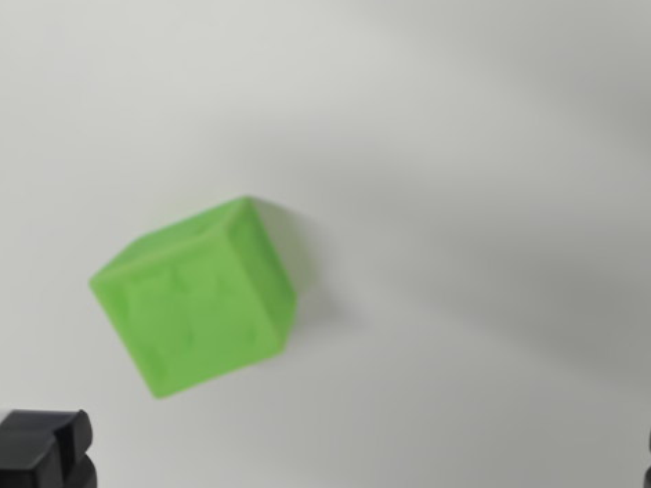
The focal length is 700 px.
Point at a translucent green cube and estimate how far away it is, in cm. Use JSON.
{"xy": [198, 296], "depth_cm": 25.8}
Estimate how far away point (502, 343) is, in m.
0.320
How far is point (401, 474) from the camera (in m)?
0.340
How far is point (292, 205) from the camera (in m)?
0.301
